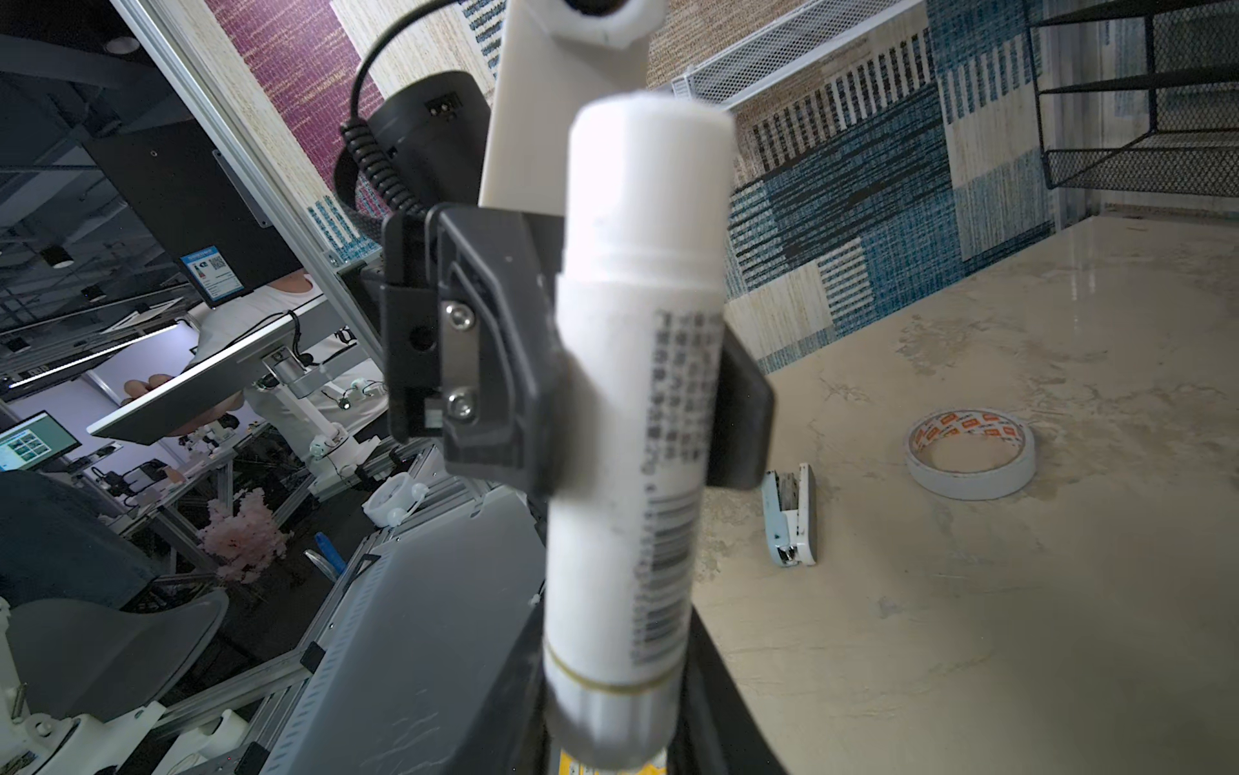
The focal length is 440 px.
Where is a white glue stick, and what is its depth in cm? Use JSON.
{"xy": [651, 149], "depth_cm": 5.3}
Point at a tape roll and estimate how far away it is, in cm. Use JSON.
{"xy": [978, 485], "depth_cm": 35.9}
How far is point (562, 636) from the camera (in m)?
0.07
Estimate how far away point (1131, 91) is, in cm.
52.3
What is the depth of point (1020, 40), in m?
0.58
